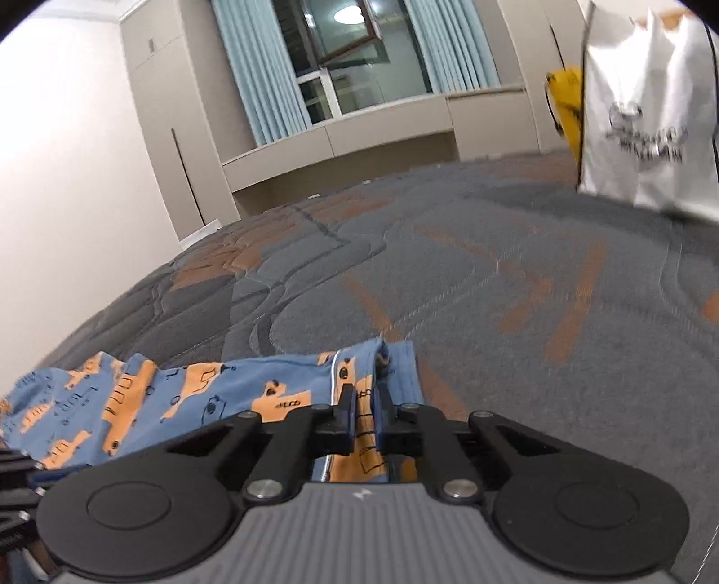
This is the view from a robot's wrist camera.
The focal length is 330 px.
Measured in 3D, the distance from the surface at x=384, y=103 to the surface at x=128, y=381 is 2603 millimeters.
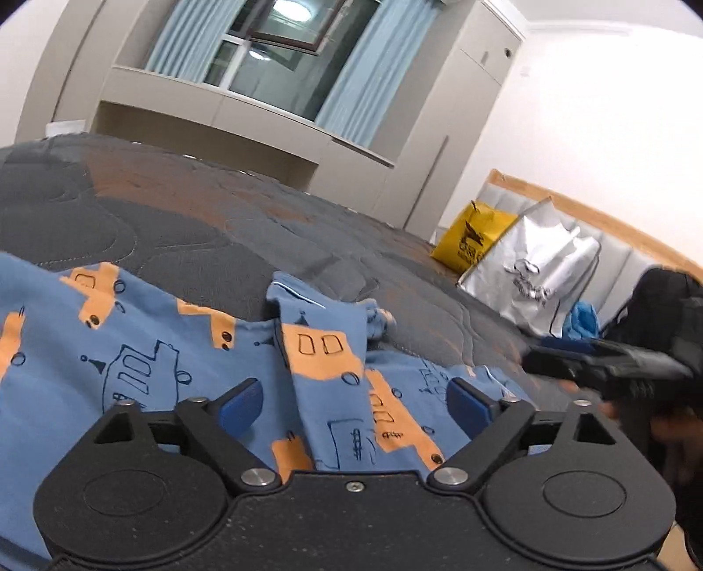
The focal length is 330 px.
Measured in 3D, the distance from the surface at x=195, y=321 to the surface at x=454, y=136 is 2371 millimeters.
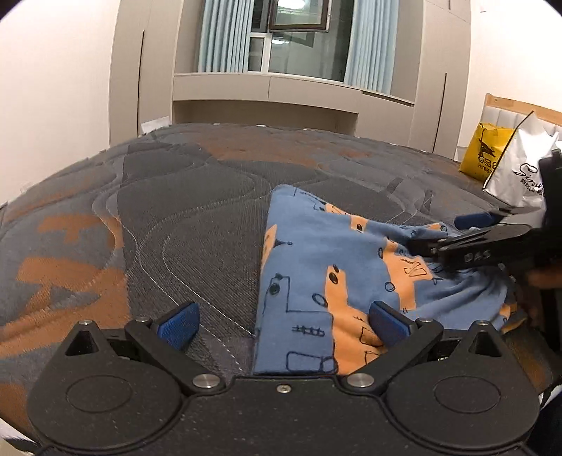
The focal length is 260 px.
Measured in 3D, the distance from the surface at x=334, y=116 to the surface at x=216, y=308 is 2268 millimeters.
